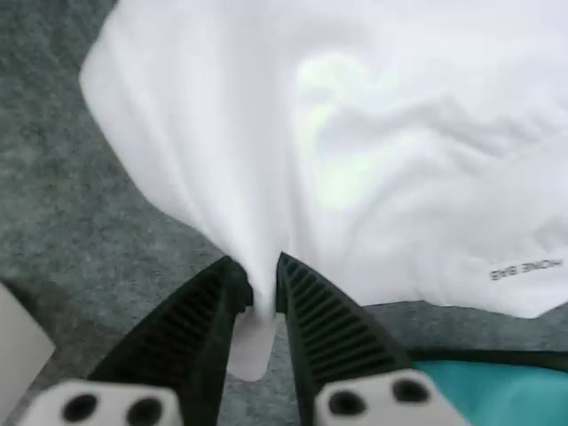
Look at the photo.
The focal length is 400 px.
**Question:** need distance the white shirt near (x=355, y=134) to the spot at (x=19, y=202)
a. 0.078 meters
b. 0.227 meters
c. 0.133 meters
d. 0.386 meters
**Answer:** c.

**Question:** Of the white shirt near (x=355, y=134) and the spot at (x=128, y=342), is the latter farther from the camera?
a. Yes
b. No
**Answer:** b.

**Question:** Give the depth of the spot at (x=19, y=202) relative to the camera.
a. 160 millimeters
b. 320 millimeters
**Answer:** a.

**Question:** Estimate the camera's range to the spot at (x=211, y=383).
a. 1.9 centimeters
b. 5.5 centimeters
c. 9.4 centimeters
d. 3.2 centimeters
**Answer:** c.

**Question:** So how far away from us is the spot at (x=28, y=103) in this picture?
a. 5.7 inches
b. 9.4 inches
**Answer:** a.

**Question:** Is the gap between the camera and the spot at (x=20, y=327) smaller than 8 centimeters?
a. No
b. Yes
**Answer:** a.

